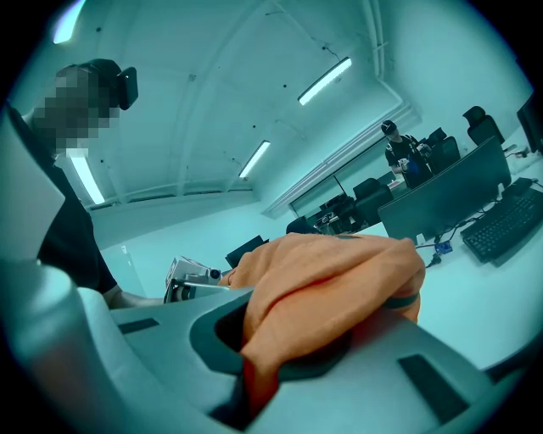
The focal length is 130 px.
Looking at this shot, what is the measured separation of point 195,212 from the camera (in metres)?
3.05

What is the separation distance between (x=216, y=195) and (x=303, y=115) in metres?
3.21

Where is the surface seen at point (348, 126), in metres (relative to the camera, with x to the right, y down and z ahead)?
(1.754, -2.164, 2.349)

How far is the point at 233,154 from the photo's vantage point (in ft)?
9.70

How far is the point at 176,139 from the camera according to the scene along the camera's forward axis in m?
1.83

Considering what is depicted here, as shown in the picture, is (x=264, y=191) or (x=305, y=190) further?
(x=264, y=191)

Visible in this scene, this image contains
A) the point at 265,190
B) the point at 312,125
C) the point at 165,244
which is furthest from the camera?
the point at 265,190

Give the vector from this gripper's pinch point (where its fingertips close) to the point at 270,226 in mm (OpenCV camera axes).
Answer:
(-83, 192, 4139)

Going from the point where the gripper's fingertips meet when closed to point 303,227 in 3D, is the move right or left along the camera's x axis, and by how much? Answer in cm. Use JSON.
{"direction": "right", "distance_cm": 38.4}

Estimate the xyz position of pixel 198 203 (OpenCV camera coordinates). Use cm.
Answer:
(-204.7, -42.7, 320.9)

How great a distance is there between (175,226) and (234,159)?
2228 millimetres

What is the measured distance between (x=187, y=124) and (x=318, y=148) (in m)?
2.93

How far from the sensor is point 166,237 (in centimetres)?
235.7

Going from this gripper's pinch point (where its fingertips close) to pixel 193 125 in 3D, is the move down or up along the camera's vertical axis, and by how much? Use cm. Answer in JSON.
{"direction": "up", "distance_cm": 165.8}

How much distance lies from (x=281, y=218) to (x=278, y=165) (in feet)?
5.90

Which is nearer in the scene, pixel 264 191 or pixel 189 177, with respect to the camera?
pixel 189 177

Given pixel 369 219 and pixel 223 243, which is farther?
pixel 223 243

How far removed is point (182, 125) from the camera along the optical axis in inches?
65.33

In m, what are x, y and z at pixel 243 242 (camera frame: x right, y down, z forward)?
(-0.787, 0.638, 3.401)

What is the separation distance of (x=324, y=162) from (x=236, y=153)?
2181 millimetres

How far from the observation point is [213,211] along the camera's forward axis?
11.017 feet

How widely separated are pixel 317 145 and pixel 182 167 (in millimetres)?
3242

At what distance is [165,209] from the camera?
261.3 cm

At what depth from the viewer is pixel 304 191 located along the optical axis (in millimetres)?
3909

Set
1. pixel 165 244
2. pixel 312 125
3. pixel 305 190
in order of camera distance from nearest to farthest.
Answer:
pixel 165 244 < pixel 312 125 < pixel 305 190

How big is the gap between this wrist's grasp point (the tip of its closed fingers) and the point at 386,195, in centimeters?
176.5

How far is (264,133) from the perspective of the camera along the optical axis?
2.63 m
